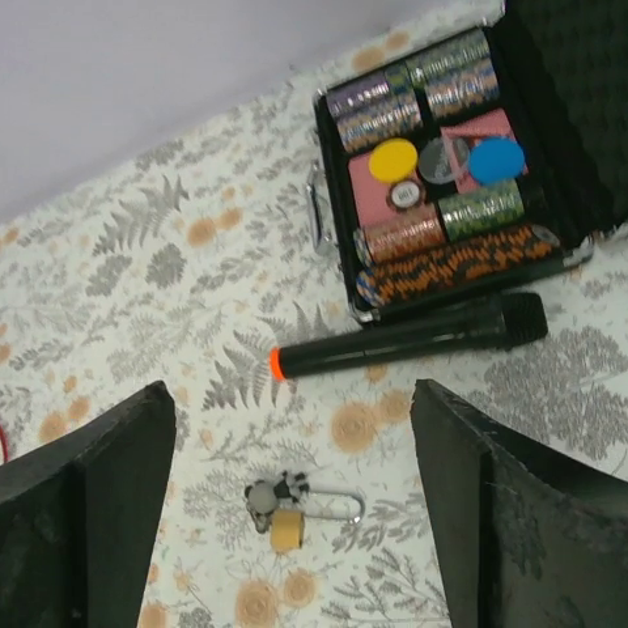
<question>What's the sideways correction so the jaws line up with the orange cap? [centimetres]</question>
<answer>Best guess: 2.1 centimeters to the left.</answer>
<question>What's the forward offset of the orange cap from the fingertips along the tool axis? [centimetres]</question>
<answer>23.2 centimeters.</answer>
